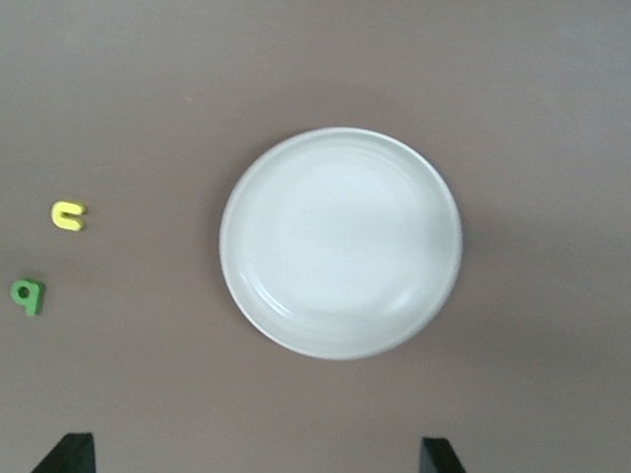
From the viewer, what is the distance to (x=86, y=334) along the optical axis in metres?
0.494

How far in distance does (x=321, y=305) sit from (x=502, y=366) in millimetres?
181

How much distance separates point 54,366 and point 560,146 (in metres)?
0.490

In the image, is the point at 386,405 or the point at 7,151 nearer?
the point at 7,151

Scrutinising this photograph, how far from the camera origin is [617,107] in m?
0.460

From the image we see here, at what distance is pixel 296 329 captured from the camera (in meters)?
0.488

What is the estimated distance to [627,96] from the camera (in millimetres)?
458

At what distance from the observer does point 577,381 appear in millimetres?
521

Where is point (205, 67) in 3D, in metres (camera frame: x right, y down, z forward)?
(-0.088, -0.135, 0.441)

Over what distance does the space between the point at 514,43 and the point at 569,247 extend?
181 mm

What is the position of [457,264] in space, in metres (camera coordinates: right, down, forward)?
(0.125, 0.025, 0.489)

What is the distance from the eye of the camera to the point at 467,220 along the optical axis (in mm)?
480

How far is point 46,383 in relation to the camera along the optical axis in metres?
0.505

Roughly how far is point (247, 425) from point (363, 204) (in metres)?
0.240

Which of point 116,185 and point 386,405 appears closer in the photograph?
point 116,185

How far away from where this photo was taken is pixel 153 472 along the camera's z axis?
533 millimetres

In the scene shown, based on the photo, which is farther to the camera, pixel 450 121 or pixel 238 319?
pixel 238 319

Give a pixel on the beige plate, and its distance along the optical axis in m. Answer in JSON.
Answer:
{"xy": [341, 245], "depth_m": 0.478}
